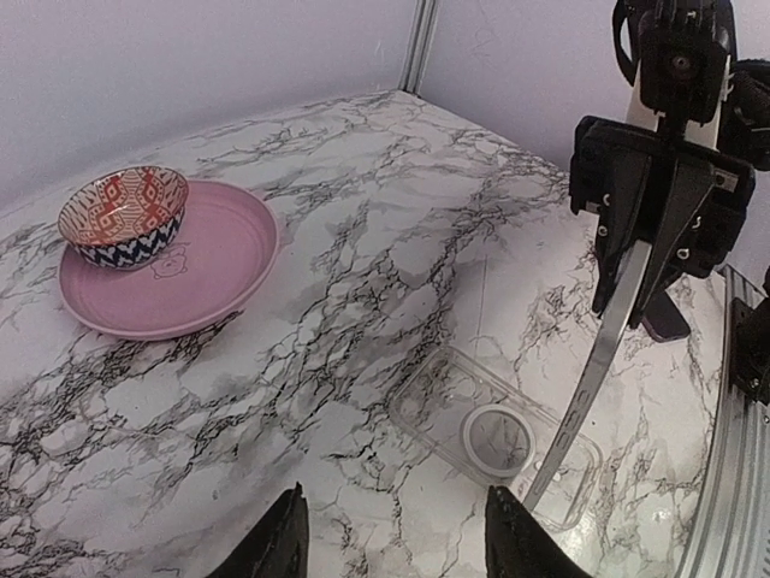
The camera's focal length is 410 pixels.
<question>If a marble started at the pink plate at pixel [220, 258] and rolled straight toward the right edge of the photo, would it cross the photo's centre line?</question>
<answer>Yes</answer>
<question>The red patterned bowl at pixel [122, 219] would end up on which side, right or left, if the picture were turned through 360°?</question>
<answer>Left</answer>
